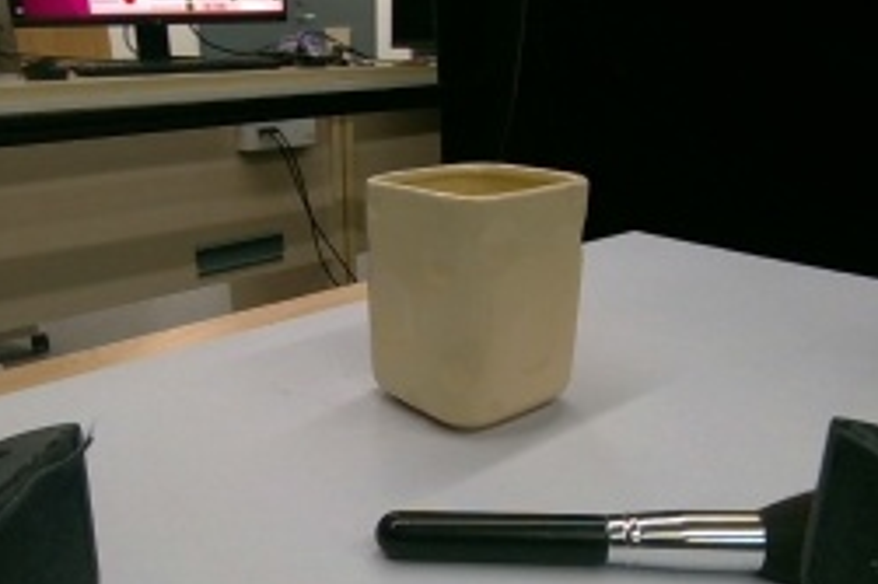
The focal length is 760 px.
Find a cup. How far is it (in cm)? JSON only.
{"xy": [473, 222], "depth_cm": 30.7}
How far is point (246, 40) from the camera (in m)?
1.964
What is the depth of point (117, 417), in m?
0.382
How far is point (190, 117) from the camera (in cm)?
118.1
